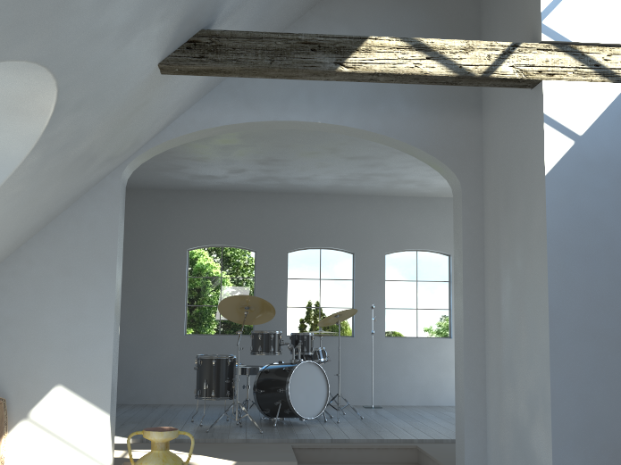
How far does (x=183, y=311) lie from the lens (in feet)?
35.7

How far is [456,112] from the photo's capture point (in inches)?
242

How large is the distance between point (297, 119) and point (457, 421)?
8.56ft

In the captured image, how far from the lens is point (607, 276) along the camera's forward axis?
15.6 feet

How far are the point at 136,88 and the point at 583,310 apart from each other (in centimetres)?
300

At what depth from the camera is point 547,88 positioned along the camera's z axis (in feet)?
16.0

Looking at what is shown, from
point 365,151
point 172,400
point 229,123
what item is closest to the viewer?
point 229,123

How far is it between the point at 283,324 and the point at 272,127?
17.1 feet

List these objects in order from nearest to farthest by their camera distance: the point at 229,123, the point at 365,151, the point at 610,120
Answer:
the point at 610,120
the point at 229,123
the point at 365,151

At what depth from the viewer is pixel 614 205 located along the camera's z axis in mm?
4818

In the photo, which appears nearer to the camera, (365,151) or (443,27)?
(443,27)

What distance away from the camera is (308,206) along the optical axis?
1120cm

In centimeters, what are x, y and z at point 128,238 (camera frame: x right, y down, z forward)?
(-251, 9, 1094)

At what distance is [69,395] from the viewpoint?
566 cm

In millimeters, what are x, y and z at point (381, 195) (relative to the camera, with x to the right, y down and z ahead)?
(1007, -523, 11295)

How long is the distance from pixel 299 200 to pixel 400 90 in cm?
518

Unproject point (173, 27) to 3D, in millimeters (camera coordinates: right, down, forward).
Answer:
(-763, -1147, 4419)

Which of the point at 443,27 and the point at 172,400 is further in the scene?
the point at 172,400

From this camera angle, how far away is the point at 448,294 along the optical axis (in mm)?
11313

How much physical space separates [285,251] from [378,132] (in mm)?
5201

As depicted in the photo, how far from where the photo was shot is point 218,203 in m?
11.1

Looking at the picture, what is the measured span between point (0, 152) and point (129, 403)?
690cm
